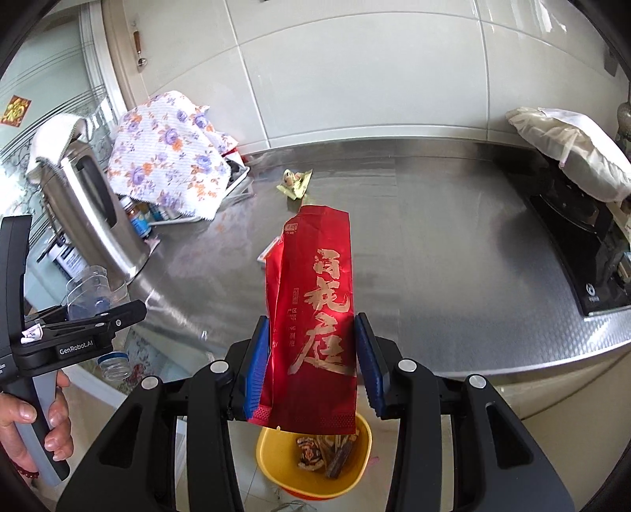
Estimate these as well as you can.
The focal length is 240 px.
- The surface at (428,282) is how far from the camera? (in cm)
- 26.2 centimetres
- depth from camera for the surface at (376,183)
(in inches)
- 17.9 inches
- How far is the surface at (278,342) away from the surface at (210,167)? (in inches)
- 20.5 inches
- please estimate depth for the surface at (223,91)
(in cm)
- 51.6 centimetres
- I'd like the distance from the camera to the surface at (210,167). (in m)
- 0.507 metres
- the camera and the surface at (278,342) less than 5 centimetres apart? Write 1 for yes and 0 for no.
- 0
